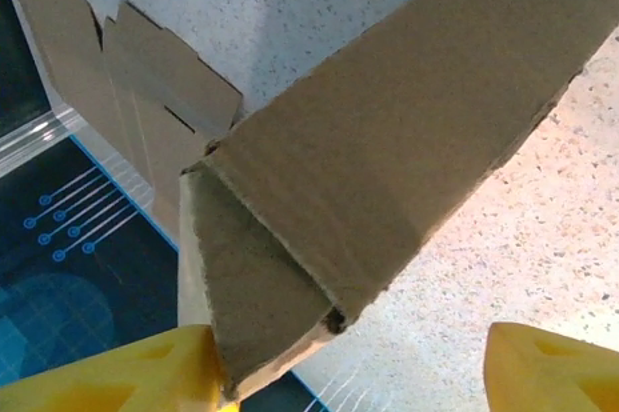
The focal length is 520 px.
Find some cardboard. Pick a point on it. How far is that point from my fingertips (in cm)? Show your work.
Where the fingertips would meet: pixel (352, 350), depth ≈ 9.3 cm
Cardboard: pixel (314, 203), depth ≈ 9.4 cm
Forward = object depth - fingertip depth = 9.4 - 9.3 = 0.1 cm
Right of the fingertips ≈ -0.7 cm
Down from the fingertips ≈ -2.6 cm
Total distance = √(forward² + right² + down²) = √(0.1² + (-0.7)² + (-2.6)²) = 2.7 cm
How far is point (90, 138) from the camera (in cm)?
78.3
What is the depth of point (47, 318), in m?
0.776
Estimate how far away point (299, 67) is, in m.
0.303
